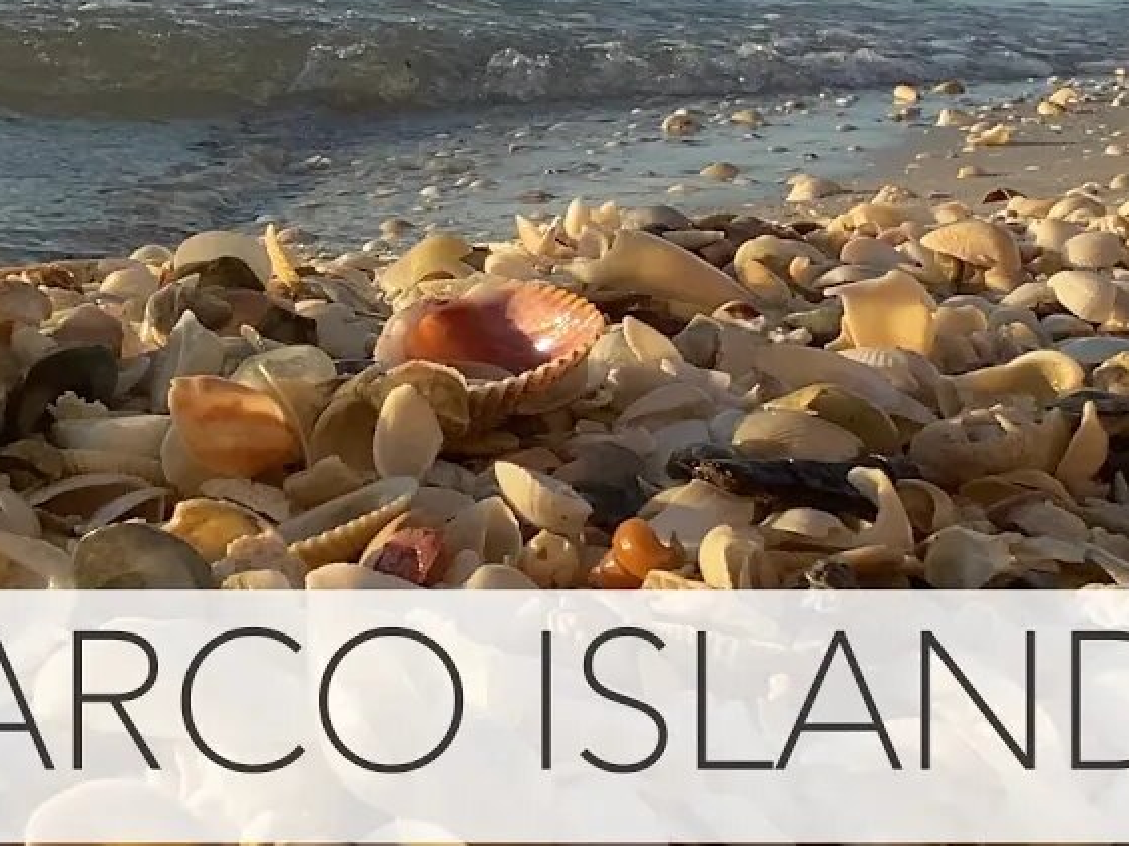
[request] Distance between the spot at pixel (351,417) and the orange scallop shell at (496,339) please
[reply] Best guess: 76 millimetres.
[request] Depth of the orange scallop shell at (496,339) from the viewer?
[reply] The orange scallop shell at (496,339) sits about 528 millimetres away.
[request] I'd like the distance from the camera to the spot at pixel (351,417).
[reply] I'd say 461 millimetres.
[request] Is the spot at pixel (732,684) at a shallower depth than the spot at pixel (412,446)?
[reply] Yes.
[request] is the spot at pixel (773,770) further away than 240 millimetres from cam
[reply] Yes.
[request] how far apart the spot at pixel (412,446) and the spot at pixel (773,770)
[reply] It comes to 127 millimetres.
